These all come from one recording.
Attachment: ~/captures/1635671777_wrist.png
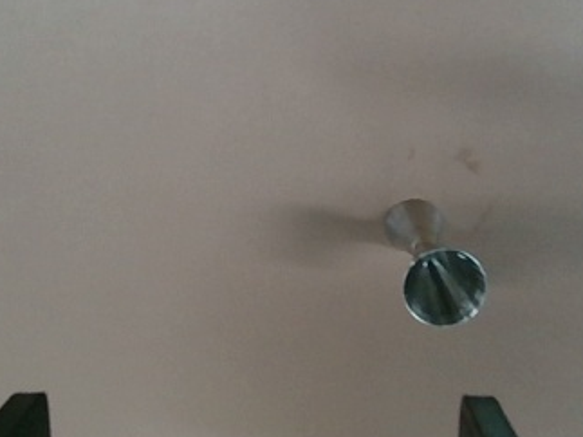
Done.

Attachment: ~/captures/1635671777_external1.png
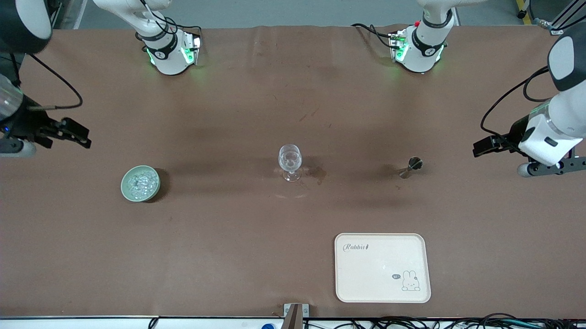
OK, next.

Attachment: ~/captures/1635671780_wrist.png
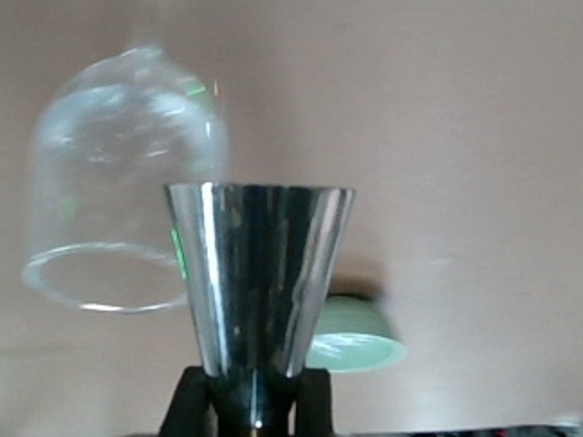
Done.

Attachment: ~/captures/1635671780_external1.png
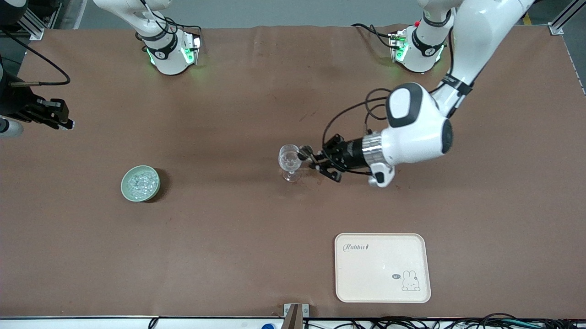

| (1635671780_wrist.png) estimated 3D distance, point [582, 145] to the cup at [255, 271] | 45.8 centimetres |
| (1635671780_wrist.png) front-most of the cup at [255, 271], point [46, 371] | the cup at [255, 271] |
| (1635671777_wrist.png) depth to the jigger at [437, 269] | 39.6 centimetres |
